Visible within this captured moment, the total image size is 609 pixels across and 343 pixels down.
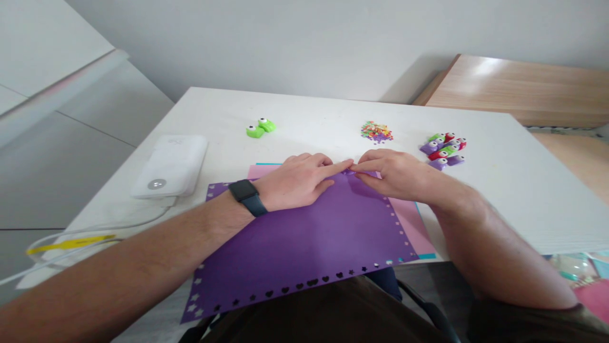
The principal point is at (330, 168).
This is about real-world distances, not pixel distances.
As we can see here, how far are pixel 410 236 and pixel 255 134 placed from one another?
1.238 ft

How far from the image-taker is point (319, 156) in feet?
0.808

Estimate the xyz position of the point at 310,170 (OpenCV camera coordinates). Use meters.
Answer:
(-0.028, 0.003, 0.207)

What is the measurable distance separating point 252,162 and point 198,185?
0.310 ft

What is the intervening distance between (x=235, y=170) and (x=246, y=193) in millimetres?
133

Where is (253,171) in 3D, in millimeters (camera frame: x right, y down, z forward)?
(-142, 5, 273)

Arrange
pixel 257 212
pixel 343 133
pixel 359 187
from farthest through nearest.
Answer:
1. pixel 343 133
2. pixel 359 187
3. pixel 257 212

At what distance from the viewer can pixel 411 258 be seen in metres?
0.223

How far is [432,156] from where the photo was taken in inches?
13.25

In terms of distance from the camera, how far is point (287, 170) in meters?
0.211

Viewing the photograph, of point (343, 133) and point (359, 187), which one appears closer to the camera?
point (359, 187)

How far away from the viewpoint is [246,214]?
0.168 meters

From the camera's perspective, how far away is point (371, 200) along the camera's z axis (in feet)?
0.883

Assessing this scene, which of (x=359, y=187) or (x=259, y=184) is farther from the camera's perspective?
(x=359, y=187)

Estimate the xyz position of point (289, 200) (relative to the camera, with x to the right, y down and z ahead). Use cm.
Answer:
(-5.4, 5.5, 19.4)

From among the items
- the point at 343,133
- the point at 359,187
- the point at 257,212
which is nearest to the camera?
the point at 257,212

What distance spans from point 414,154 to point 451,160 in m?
0.076

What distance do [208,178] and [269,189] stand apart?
15.1 cm

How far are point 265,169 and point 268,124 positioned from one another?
5.23 inches

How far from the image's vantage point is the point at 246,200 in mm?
165

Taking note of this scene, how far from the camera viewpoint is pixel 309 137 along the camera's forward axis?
13.37 inches

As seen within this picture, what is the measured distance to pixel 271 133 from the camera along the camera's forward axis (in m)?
0.329
